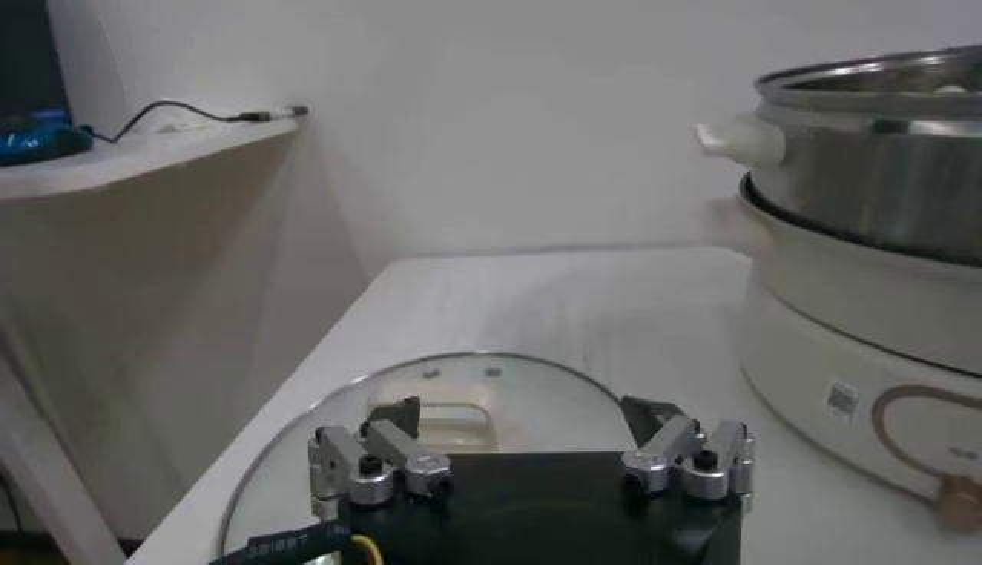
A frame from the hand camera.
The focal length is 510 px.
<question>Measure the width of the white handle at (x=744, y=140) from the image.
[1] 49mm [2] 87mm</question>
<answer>1</answer>
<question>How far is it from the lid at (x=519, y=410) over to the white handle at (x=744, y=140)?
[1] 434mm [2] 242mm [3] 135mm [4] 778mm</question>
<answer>2</answer>
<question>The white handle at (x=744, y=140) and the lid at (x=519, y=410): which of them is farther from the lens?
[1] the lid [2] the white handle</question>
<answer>1</answer>
